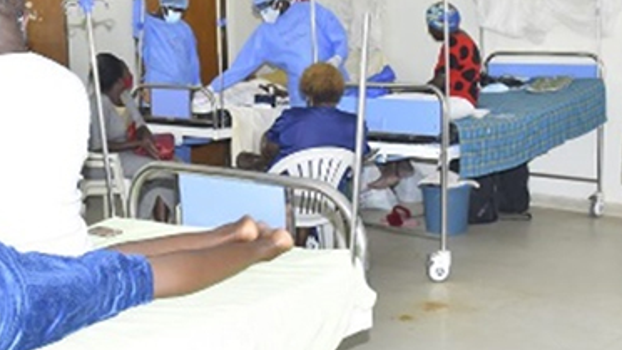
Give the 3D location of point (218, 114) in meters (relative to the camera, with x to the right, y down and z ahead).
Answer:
(-0.51, -0.33, 5.40)

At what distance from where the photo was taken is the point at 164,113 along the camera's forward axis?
19.1 ft

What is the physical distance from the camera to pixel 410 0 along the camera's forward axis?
293 inches

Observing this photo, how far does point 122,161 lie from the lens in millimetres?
4897

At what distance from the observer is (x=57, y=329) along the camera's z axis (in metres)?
1.81

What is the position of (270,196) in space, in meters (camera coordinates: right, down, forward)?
(-0.12, 0.06, 2.75)

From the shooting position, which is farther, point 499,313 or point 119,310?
point 499,313

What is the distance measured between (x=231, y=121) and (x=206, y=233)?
3140 millimetres

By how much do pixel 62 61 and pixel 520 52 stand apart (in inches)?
134

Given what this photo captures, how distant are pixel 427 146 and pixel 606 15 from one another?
7.46 ft

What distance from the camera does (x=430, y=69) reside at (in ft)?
24.2

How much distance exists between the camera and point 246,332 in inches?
78.6

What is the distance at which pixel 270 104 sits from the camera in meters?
5.90

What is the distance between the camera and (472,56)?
5.44 m

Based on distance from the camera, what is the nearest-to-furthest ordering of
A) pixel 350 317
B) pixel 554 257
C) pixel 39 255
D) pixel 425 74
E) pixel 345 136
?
pixel 39 255, pixel 350 317, pixel 345 136, pixel 554 257, pixel 425 74

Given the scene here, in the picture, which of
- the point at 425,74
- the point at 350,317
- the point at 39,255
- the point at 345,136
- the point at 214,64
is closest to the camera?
the point at 39,255

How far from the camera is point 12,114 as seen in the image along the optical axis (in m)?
2.03

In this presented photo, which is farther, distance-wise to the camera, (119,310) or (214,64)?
(214,64)

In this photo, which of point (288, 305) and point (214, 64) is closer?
point (288, 305)

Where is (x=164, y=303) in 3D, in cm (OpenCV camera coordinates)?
(-31, 27, 207)

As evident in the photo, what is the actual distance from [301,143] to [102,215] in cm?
250

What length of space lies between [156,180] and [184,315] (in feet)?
9.65

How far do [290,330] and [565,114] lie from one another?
3974 millimetres
